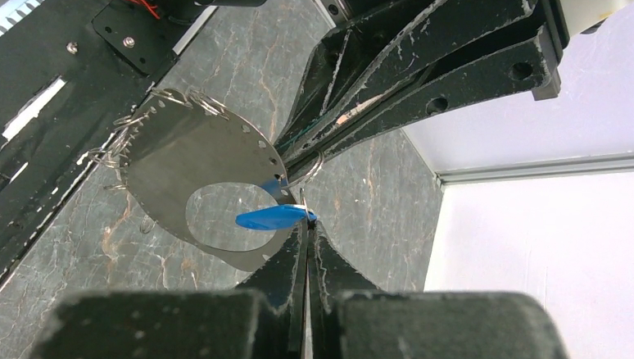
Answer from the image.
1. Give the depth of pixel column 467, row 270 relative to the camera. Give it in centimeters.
Approx. 81.6 cm
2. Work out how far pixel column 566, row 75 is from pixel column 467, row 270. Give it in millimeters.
Approx. 446 mm
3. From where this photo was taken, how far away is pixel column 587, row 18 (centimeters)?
Approx. 13.5 cm
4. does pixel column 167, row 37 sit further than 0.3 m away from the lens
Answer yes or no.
Yes
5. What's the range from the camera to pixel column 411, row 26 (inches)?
Approx. 5.3 in
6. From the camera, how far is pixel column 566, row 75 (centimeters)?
Approx. 64.7 cm
